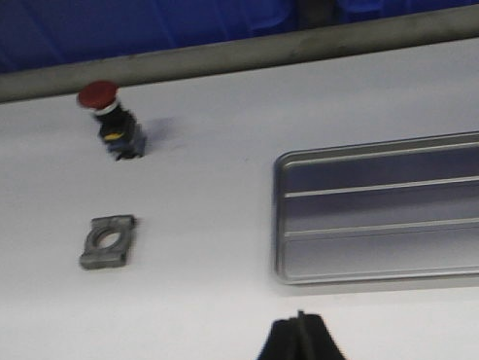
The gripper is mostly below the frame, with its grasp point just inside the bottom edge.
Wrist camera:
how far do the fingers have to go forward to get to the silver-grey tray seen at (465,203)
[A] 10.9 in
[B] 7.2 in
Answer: A
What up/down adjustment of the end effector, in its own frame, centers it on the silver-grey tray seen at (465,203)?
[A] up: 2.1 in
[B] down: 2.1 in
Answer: B
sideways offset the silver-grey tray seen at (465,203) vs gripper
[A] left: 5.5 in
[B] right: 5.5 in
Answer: B
